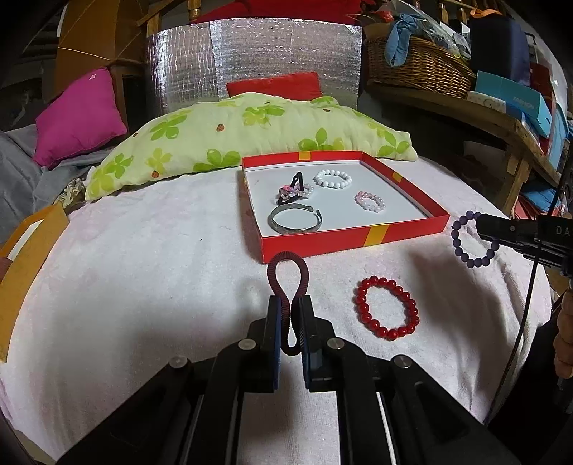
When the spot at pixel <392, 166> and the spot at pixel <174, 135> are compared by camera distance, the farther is the spot at pixel <392, 166>.
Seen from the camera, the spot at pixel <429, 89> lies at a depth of 0.50 m.
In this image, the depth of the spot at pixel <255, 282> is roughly 0.21 m.
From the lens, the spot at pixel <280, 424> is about 0.11 m away.
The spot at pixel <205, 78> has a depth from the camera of 0.74 m.
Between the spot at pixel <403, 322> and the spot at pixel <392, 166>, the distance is 0.45 m.
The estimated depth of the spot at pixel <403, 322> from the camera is 0.17 m.
